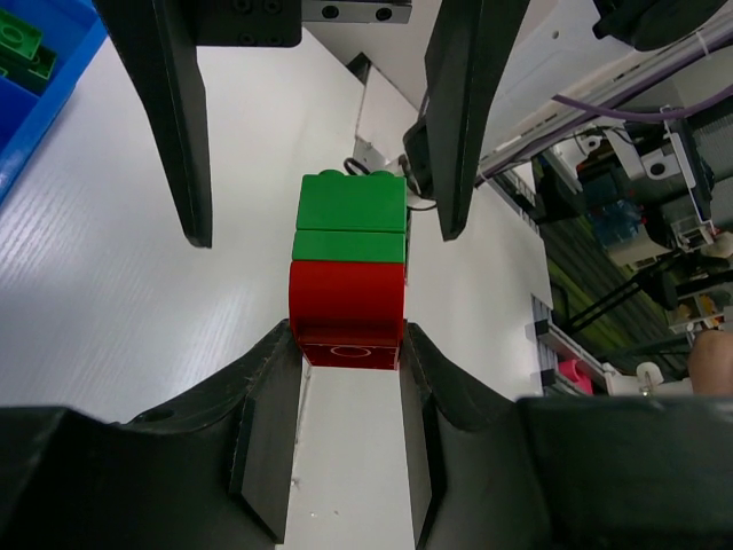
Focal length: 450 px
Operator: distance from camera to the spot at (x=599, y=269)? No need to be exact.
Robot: 170 in
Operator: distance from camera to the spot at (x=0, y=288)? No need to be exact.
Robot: 12 in
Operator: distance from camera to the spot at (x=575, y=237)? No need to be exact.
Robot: 162 in
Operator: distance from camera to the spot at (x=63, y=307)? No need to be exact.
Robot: 13 in
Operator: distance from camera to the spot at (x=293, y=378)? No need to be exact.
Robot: 5 in
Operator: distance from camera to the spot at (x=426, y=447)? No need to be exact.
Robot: 3 in
